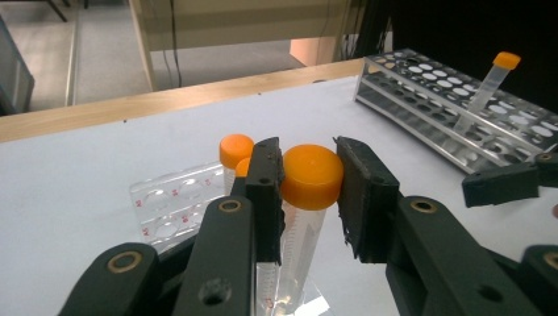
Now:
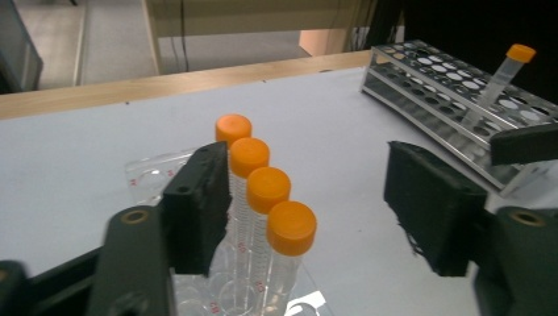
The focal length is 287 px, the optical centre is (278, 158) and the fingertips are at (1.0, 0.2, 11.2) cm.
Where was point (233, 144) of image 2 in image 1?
[238, 164]
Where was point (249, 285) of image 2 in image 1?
[258, 299]
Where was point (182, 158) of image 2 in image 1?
[184, 178]
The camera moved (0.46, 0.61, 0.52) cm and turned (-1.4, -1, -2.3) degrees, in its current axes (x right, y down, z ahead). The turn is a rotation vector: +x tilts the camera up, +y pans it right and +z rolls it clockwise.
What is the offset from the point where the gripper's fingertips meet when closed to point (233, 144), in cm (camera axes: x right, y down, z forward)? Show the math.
Same point in image 1: (238, 164)
Lens distortion: small, but the parallax is too slight for a reliable depth
Depth by eye: about 14.9 cm
Right of the camera = (x - centre x) * depth / focal length = (233 - 278) * 14.9 / 287 = -2.3 cm
Down from the camera = (y - centre y) * depth / focal length = (144 - 158) * 14.9 / 287 = -0.7 cm
Offset = (right, down, depth) - fingertips = (-2.3, -0.7, 14.9) - (1.0, 0.2, 11.2) = (-3.3, -0.9, 3.7) cm
Would closing now pinch that exact spot? no
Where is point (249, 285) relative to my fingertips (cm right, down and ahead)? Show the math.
Same point in image 1: (258, 299)
Lens distortion: small
Corrected for the turn = (258, 299) rotated by (1.4, 1, 2.3) degrees = (258, 289)
Parallax in x = 258 - 249 = 9 px, too small to triangulate
Depth by eye: about 14.9 cm
Right of the camera = (x - centre x) * depth / focal length = (249 - 278) * 14.9 / 287 = -1.5 cm
Down from the camera = (y - centre y) * depth / focal length = (285 - 158) * 14.9 / 287 = 6.6 cm
Offset = (right, down, depth) - fingertips = (-1.5, 6.6, 14.9) - (1.0, 0.2, 11.2) = (-2.5, 6.4, 3.7) cm
Would closing now pinch that exact spot? no
